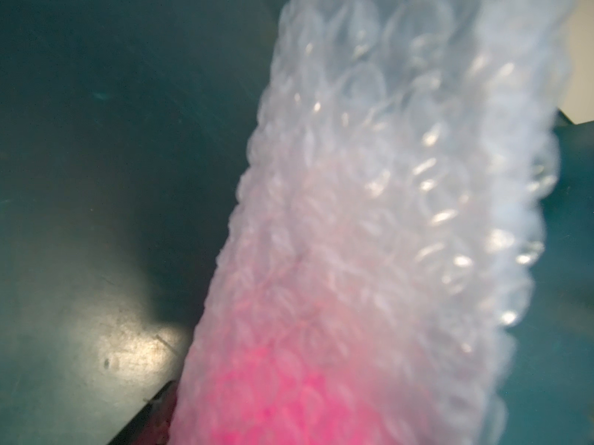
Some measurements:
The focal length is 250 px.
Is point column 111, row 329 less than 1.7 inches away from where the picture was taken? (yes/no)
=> No.
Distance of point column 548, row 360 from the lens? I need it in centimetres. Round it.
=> 25 centimetres.
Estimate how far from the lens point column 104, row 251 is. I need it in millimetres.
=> 97 millimetres.
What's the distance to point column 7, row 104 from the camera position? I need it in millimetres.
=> 78 millimetres.
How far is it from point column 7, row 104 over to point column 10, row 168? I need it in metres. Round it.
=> 0.02 metres.
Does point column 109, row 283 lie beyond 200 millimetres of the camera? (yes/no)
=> No.
